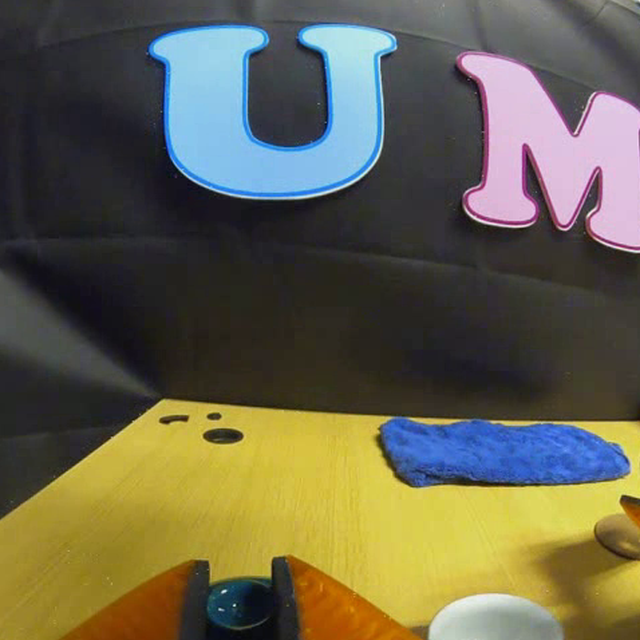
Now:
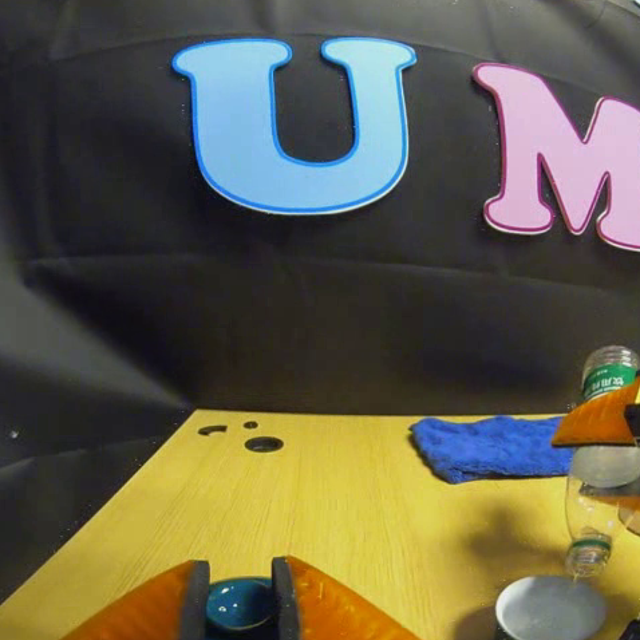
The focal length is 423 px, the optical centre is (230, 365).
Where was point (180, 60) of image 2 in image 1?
[157, 46]
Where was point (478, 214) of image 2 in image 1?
[457, 205]
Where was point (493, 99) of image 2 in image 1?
[477, 88]
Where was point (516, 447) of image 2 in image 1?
[488, 452]
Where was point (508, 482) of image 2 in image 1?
[475, 488]
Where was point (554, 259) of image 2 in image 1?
[539, 255]
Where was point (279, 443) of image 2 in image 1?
[239, 436]
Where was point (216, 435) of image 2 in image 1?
[176, 425]
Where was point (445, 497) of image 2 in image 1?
[406, 500]
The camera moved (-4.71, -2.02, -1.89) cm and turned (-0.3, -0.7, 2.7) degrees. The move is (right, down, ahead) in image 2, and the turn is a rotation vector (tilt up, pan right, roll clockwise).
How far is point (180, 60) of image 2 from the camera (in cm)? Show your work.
Match in image 1: (157, 46)
Lens distortion: too large to triangulate
Depth by eye ≈ 44.8 cm
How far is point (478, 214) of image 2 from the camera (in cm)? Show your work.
Match in image 1: (457, 205)
Lens distortion: too large to triangulate
Depth by eye ≈ 47.5 cm
